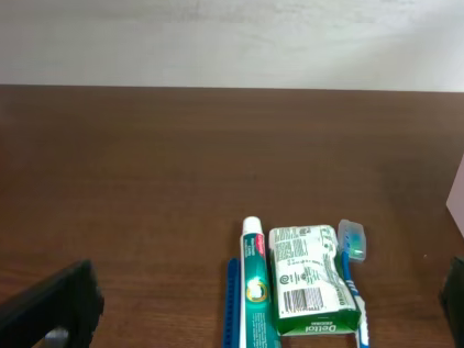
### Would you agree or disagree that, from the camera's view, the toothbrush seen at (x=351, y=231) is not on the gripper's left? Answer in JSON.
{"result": "agree"}

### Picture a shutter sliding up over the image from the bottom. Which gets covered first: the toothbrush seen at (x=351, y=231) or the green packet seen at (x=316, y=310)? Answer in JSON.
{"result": "the green packet"}

